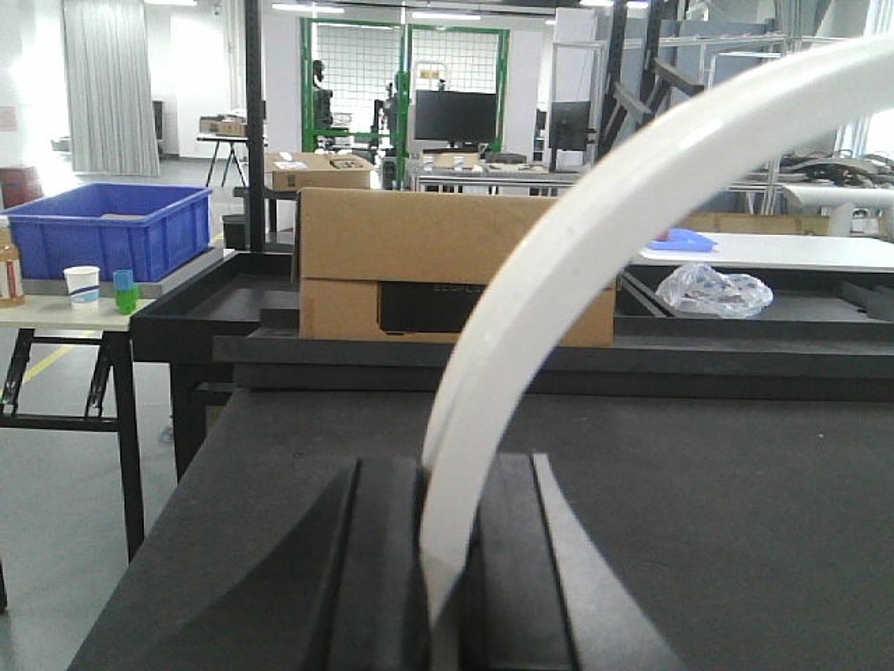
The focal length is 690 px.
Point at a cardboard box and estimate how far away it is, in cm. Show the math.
Position in the image: (396, 264)
Edge pixels: (421, 342), (426, 194)
Span in pixels = sqrt((426 - 421)^2 + (342 - 194)^2) = 148 px
Physical span ≈ 21.8 cm
Depth = focal length * physical span / span in pixels = 690 * 21.8 / 148 = 101.6 cm
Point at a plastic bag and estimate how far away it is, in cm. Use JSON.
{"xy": [693, 287], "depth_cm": 184.1}
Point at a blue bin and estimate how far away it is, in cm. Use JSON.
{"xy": [66, 229], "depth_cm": 154.7}
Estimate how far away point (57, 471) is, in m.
2.169
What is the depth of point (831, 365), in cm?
103.3
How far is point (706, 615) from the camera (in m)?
0.600
